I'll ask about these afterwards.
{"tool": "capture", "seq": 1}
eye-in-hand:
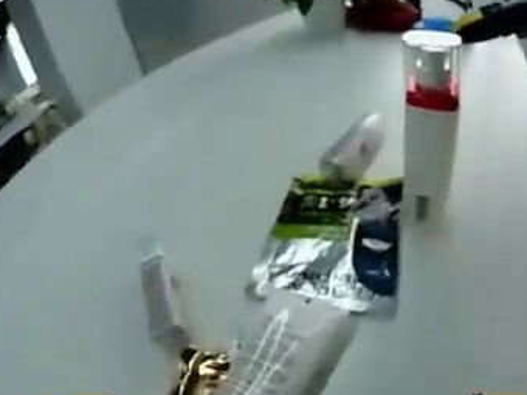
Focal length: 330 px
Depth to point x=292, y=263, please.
269 mm
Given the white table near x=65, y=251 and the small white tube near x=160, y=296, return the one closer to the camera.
the small white tube
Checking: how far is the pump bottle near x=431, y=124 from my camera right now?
199 mm
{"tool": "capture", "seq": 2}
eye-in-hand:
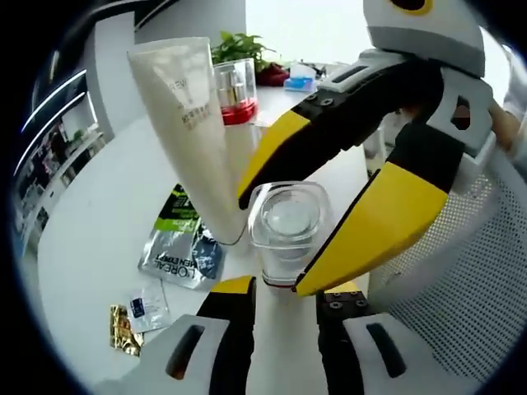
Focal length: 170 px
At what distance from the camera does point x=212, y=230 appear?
131 mm
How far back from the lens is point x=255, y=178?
71 mm
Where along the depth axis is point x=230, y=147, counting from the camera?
119 mm
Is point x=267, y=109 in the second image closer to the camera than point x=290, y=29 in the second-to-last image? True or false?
true
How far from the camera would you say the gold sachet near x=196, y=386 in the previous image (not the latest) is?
202 mm
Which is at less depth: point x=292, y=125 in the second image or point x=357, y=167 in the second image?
point x=292, y=125 in the second image
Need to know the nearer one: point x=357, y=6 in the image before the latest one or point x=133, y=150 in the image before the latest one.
point x=133, y=150 in the image before the latest one
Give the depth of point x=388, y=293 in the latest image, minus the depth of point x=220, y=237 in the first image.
-180 mm
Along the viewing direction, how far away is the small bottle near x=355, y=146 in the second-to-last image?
347 mm
